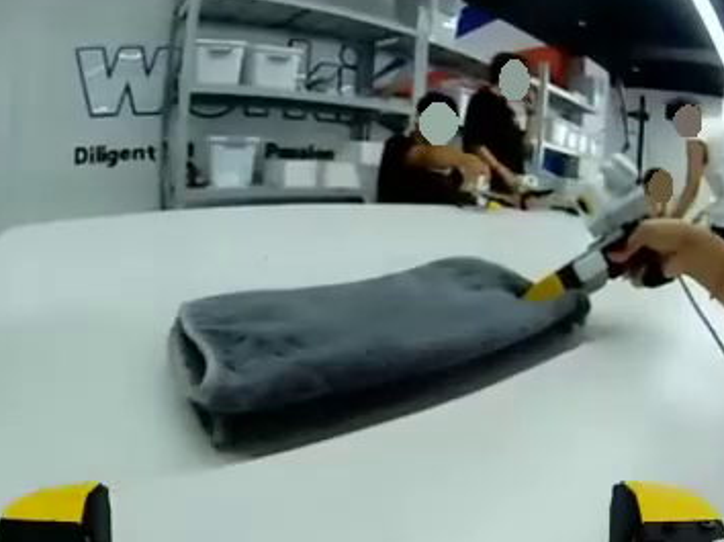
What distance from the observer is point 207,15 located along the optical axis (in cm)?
225.0

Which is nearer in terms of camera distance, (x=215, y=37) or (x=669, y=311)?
(x=669, y=311)

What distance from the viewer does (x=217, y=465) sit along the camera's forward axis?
19.2 centimetres

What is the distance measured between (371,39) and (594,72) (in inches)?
132.74

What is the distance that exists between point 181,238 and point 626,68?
20.105 ft

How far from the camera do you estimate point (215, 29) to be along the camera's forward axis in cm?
239.8

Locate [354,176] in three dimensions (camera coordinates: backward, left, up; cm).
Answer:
(-262.8, 4.3, 57.9)

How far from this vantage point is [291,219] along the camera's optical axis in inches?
38.26

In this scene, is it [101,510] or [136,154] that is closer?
[101,510]

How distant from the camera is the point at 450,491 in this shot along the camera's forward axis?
7.35 inches

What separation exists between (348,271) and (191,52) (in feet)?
6.057

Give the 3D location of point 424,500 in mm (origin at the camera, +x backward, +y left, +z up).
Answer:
(-180, -29, -106)

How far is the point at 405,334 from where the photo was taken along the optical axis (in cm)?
29.4

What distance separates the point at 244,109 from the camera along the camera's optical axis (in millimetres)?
2709

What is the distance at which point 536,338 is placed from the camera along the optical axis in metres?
0.385

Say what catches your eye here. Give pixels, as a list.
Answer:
- towel [371, 332]

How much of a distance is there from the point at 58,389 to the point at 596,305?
58.0cm

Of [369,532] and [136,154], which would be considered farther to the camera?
[136,154]
